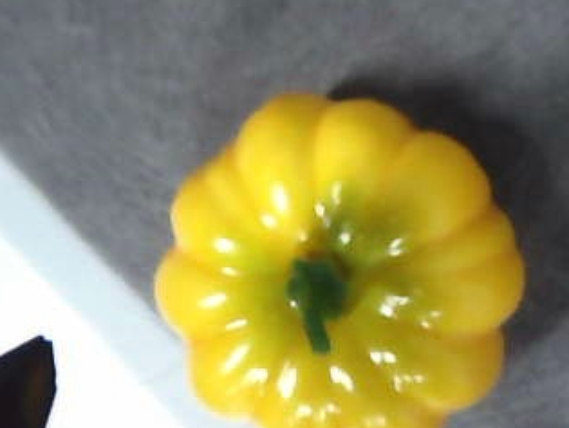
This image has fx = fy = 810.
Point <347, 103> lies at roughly 17.8 cm from the camera.
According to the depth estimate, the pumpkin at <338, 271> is 16.9 cm from the camera.
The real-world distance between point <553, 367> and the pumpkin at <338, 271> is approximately 7.6 cm.
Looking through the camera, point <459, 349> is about 16.6 cm away.
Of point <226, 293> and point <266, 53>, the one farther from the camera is point <266, 53>.
